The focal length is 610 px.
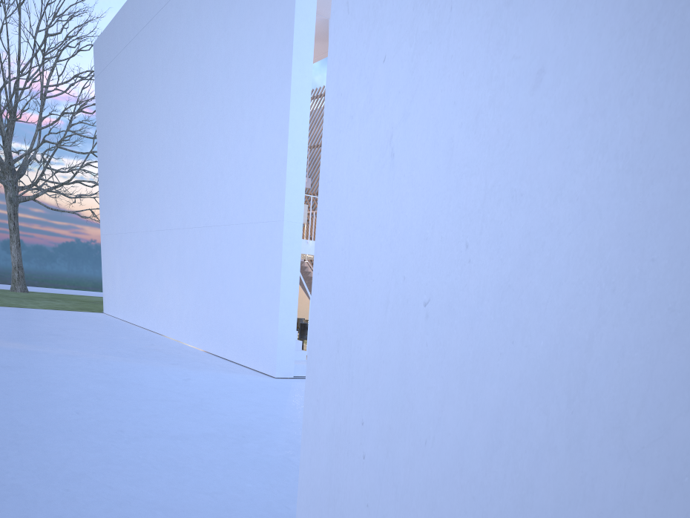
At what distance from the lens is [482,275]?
0.92 m

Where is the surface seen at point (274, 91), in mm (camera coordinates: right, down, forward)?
(-614, -1336, 6304)

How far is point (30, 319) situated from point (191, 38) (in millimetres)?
4549

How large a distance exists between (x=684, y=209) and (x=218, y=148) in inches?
276

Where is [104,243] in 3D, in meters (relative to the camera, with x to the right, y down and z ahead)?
(-4.37, -0.24, 12.15)

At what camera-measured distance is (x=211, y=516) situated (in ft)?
7.09

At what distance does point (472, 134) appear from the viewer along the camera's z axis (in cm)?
98

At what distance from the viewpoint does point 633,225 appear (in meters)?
0.73

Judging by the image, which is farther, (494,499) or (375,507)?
(375,507)

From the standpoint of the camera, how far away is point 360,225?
3.95 ft

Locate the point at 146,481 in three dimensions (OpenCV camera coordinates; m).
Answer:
(-0.87, 0.90, 2.51)

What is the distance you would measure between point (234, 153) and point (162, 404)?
342 centimetres

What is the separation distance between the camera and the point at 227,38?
287 inches

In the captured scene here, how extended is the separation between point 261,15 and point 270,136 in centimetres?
101

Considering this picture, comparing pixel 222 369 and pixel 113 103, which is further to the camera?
pixel 113 103

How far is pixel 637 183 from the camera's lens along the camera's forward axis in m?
0.74

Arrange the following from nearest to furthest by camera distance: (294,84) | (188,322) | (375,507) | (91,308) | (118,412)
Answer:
(375,507) < (118,412) < (294,84) < (188,322) < (91,308)

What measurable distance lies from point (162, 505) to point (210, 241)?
5.47 metres

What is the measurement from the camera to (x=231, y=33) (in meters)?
7.20

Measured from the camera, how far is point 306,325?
8.11 metres

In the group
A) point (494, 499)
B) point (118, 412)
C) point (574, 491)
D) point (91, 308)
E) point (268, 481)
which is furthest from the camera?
point (91, 308)

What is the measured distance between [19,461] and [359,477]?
217 centimetres

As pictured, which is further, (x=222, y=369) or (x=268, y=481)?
(x=222, y=369)
